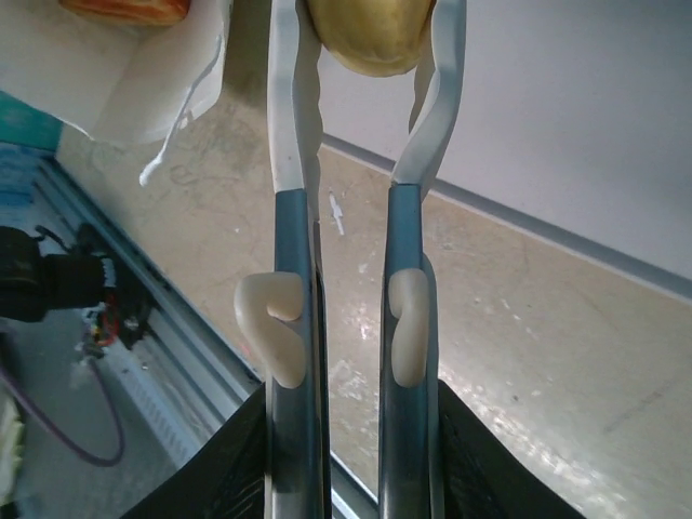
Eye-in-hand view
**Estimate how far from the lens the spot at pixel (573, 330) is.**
21.0 centimeters

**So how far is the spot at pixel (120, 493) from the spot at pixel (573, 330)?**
51.3 centimeters

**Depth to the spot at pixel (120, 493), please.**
47.8 centimeters

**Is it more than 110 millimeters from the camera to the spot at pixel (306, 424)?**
no

